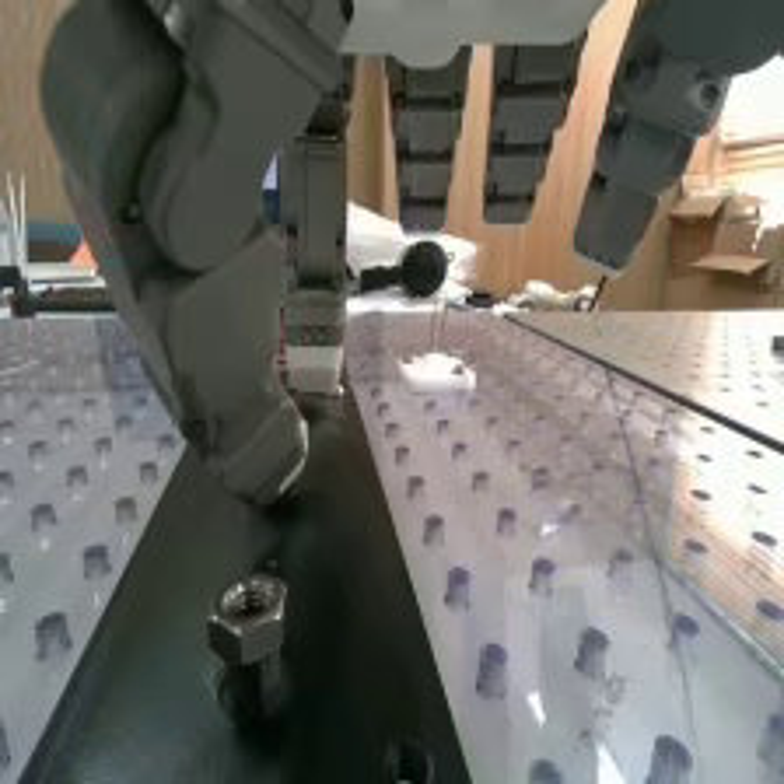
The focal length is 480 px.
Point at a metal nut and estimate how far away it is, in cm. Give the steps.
Position in the image: (246, 617)
Edges: (211, 619), (281, 619)
Span in the image = 281 - 211 = 70 px
True span ≈ 1.2 cm
Distance from the camera = focal length * true span / span in the image = 480 * 1.2 / 70 = 8.2 cm
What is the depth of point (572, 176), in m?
2.80
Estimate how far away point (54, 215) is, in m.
2.37
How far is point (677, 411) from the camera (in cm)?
25.1
